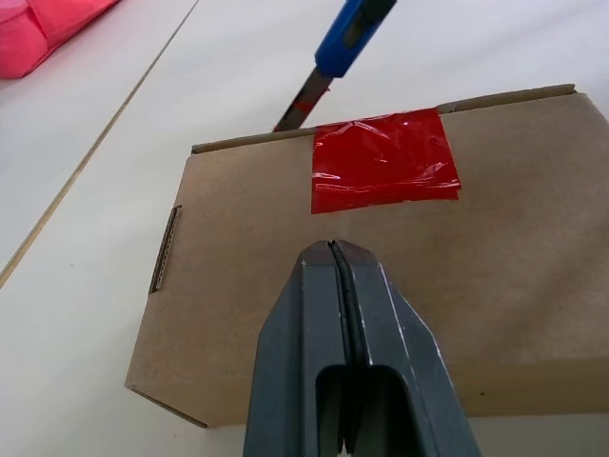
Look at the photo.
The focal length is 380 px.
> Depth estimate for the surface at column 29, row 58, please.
42.7 centimetres.
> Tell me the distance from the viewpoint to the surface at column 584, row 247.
8.9 centimetres.
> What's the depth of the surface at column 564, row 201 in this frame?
9.8 centimetres.
